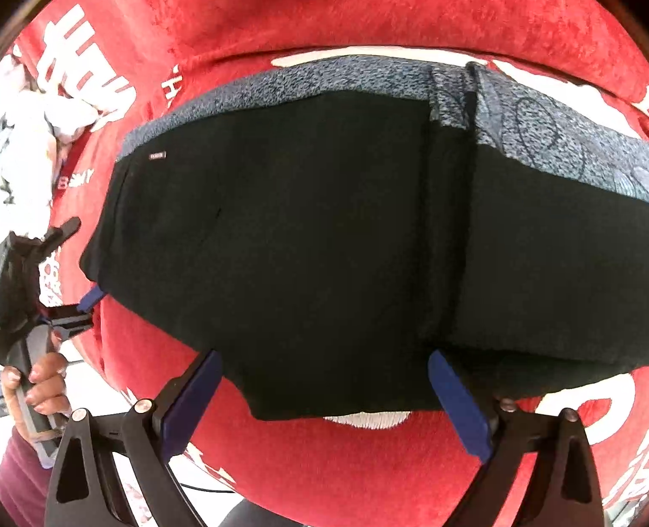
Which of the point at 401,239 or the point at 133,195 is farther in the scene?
the point at 133,195

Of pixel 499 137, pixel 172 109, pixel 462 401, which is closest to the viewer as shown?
pixel 462 401

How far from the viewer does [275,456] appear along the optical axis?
0.14 meters

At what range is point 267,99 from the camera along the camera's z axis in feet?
0.49

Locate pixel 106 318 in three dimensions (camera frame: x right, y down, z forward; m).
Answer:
(-0.271, 0.064, 0.235)

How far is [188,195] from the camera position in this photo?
0.536 ft

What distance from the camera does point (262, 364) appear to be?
5.37 inches

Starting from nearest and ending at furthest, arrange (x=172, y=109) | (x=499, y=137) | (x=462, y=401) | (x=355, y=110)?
1. (x=462, y=401)
2. (x=499, y=137)
3. (x=355, y=110)
4. (x=172, y=109)

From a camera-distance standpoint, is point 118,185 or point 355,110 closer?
point 355,110

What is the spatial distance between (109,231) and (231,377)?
0.20 m

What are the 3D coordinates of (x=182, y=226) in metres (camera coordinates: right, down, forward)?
(-0.100, -0.027, 0.165)

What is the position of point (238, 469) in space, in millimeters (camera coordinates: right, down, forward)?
(-67, 159, 147)

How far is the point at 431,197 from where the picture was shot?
0.11 metres

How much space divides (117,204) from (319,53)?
235 mm

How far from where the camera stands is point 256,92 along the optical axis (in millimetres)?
146

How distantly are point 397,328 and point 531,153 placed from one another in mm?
109

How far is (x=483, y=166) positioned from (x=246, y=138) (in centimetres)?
13.9

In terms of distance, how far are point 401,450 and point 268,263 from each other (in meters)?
0.13

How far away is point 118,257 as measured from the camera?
0.19 meters

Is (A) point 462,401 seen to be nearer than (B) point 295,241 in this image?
Yes

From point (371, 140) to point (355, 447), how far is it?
0.562 feet

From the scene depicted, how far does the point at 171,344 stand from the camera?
18.2 centimetres

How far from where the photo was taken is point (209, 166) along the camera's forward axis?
0.16 m
